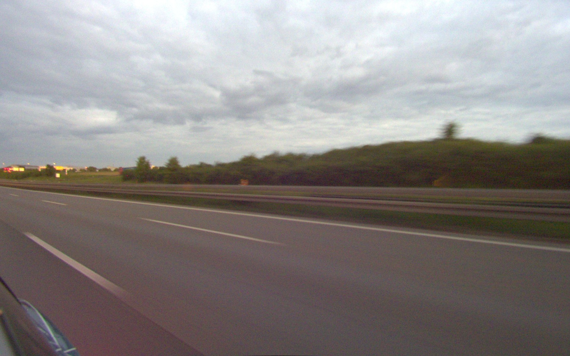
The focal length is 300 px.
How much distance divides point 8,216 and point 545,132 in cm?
5136

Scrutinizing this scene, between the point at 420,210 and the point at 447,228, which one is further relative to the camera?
the point at 420,210

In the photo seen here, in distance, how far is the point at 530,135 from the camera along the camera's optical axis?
38.3 meters

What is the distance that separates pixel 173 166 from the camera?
70733 mm

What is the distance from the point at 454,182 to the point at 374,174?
9.50m

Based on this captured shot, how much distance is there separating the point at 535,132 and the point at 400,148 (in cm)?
1626

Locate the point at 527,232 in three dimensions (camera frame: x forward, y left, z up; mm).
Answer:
(7409, -6186, -1353)

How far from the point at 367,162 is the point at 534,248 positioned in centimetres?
3673

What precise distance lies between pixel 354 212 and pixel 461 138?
128ft

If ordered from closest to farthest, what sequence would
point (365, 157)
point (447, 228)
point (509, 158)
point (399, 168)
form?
point (447, 228) < point (509, 158) < point (399, 168) < point (365, 157)

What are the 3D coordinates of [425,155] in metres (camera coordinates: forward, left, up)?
(36.63, -17.88, 2.64)

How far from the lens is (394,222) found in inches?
385

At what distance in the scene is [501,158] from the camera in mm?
32295

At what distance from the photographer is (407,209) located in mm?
9416

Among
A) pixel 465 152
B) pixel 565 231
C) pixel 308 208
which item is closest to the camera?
pixel 565 231

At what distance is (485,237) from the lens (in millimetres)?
7671

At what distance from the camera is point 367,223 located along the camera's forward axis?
992 cm

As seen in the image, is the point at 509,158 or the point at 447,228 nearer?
the point at 447,228

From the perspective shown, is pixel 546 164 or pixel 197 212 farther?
pixel 546 164

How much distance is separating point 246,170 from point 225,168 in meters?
8.16

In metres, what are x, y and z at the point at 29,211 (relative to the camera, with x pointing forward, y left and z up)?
(15.33, 12.97, -1.74)

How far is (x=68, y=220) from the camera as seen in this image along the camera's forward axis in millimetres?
11586

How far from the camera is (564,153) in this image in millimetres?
28690
